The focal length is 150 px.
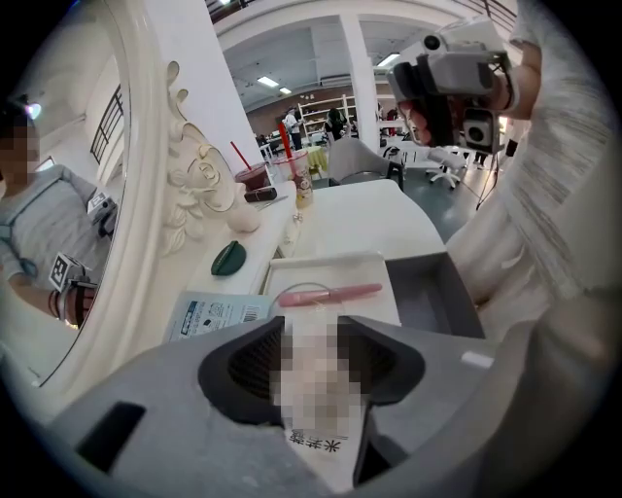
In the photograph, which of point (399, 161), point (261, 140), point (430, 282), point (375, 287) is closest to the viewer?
point (375, 287)

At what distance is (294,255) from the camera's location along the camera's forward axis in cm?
29.6

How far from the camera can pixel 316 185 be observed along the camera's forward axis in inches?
100.47

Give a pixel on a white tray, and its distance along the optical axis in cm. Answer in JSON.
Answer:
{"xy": [291, 275], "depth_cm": 17.3}

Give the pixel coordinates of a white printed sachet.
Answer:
(319, 440)

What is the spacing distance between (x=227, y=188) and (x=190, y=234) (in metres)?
0.13

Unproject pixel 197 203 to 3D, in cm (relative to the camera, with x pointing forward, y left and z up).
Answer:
(20.3, 18.6, 6.7)

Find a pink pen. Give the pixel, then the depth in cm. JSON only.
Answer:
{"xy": [327, 293], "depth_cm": 14.3}

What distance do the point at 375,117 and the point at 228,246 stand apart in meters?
2.69

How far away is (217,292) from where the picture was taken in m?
0.16

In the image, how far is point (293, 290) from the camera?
159 millimetres

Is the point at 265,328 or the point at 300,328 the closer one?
the point at 265,328

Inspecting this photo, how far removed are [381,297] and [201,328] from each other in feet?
0.62

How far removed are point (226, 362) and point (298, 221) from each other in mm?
286

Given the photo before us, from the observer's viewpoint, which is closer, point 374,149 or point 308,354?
point 308,354

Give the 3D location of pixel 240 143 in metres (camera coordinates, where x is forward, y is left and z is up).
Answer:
(0.380, 0.219, 0.316)

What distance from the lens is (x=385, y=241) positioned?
0.875ft

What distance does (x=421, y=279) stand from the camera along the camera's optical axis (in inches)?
7.11

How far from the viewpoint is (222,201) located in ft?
0.84

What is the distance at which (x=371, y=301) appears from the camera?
131mm

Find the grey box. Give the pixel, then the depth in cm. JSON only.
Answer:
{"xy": [439, 293], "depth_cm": 16.2}
